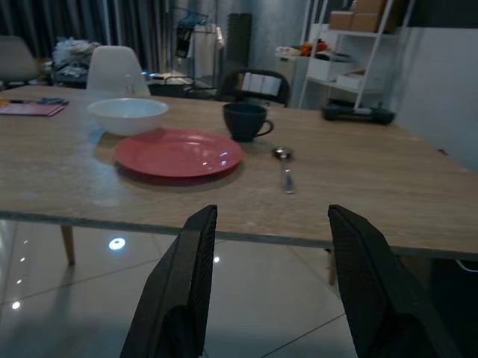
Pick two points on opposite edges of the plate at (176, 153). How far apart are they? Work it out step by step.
Physical size ≈ 20.6 cm
Edges: (115, 153), (242, 153)
Apparent size = 242 - 115 = 127 px
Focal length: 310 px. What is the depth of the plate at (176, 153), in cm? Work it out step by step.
Depth = focal length * physical size / apparent size = 310 * 20.6 / 127 = 50.3 cm
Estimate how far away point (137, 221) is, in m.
0.35
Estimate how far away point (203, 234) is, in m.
0.09
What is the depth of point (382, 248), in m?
0.08
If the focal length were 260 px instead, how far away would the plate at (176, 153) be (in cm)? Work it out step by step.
Depth = focal length * physical size / apparent size = 260 * 20.6 / 127 = 42.2 cm
